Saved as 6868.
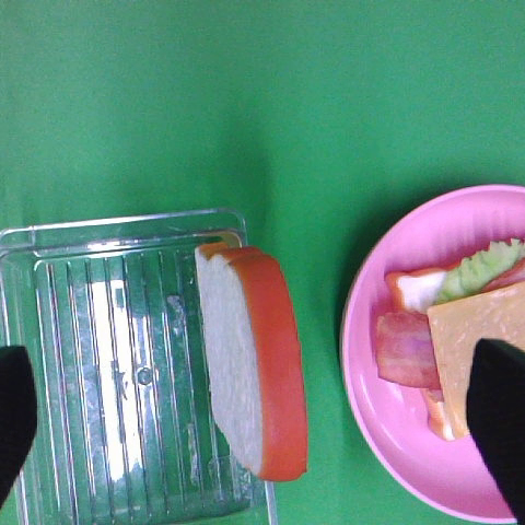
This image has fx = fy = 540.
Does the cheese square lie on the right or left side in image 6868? Right.
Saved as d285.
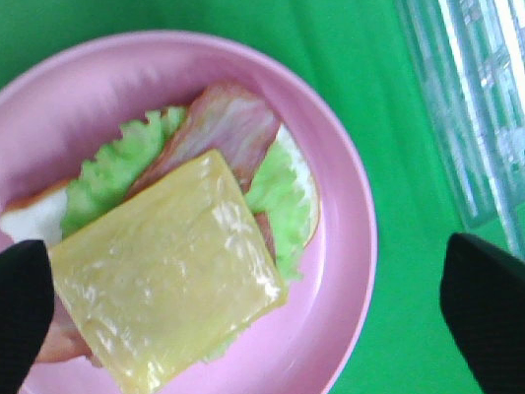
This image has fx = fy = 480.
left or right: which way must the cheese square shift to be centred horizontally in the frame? Right.
